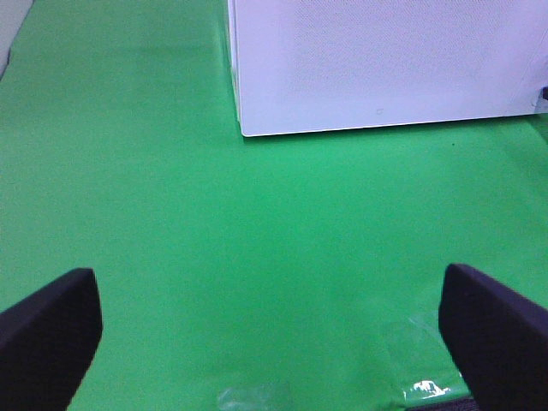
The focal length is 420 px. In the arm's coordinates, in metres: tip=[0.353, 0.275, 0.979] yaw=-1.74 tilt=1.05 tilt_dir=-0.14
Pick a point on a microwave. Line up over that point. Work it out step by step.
Microwave: at (318, 64)
Where the gripper would land: below the image
Error right in the image ≈ 0.049 m
Error up in the image ≈ 0.352 m
Image right, in the arm's axes = (cos(yaw), sin(yaw)) = (cos(-1.74), sin(-1.74)) = (-0.168, -0.986)
Image up, in the arm's axes = (-sin(yaw), cos(yaw)) = (0.986, -0.168)
Move = error right * image right + error up * image up = 0.049 * (-0.168, -0.986) + 0.352 * (0.986, -0.168) = (0.339, -0.107) m
Goal = tip + move = (0.353, 0.275) + (0.339, -0.107) = (0.692, 0.168) m
Distance to move = sqrt(0.339^2 + (-0.107)^2) = 0.355 m
Already lined up (within 0.02 m)? 0.355 >= 0.02, so no
